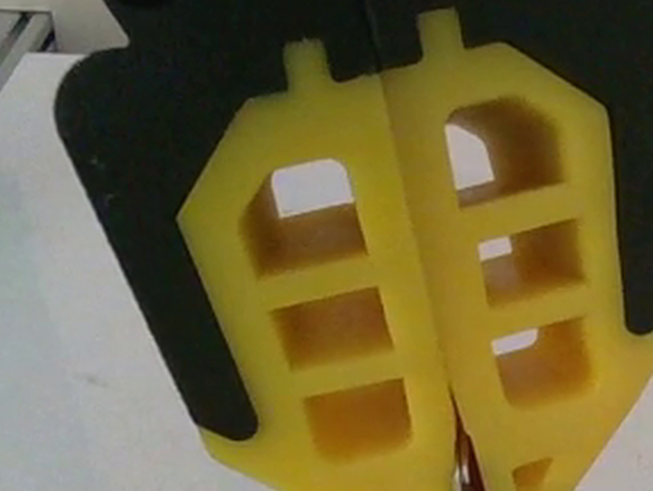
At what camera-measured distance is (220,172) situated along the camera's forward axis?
7.9cm

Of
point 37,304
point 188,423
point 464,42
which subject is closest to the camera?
point 464,42

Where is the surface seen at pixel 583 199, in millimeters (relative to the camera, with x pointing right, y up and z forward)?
(24, 4, 82)

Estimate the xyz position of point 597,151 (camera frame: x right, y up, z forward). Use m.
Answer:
(0.024, 0.009, 0.080)

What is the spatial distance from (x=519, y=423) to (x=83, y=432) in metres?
0.265

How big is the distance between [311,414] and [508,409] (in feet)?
0.067

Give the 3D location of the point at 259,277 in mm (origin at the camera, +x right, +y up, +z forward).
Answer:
(-6, -3, 84)

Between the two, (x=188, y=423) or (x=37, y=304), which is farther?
(x=37, y=304)

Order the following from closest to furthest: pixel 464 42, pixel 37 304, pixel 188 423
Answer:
1. pixel 464 42
2. pixel 188 423
3. pixel 37 304

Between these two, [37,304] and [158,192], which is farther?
[37,304]

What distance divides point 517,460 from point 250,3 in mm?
53

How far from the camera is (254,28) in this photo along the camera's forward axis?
2.95 inches

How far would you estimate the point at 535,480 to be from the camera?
97mm

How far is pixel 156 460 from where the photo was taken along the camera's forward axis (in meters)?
0.319

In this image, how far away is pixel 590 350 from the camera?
9.0cm

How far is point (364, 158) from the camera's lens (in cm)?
7.9

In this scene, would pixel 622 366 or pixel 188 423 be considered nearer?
pixel 622 366

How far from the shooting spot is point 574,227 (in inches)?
3.31

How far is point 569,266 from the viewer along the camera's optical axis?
87 mm

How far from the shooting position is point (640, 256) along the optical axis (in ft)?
0.279

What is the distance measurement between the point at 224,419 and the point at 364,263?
0.070ft

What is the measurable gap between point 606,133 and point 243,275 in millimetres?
35
